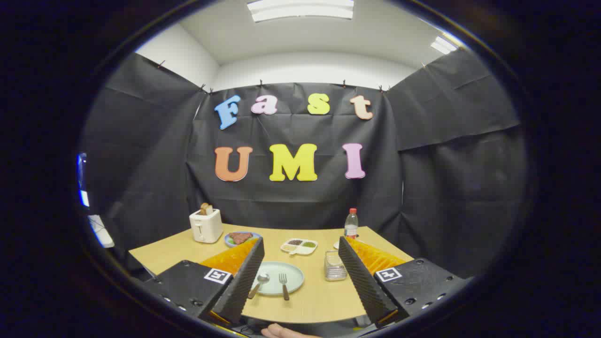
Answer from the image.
Estimate, in the real 3D scene, the distance from the spot at pixel <379, 106> to the white toaster at pixel <206, 225>. Use a full sentence.

The segment joining the spot at pixel <379, 106> and the white toaster at pixel <206, 225> has a length of 1.55 meters.

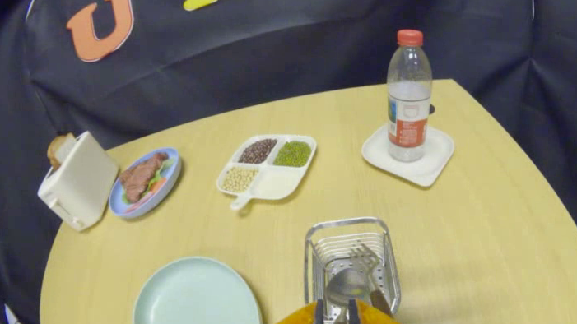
Estimate, in the real 3D scene, the distance from the spot at pixel <151, 143> to the spot at pixel <509, 43>. Use a full sentence.

The segment joining the spot at pixel <151, 143> and the spot at pixel <509, 43> has a length of 1.12 meters.

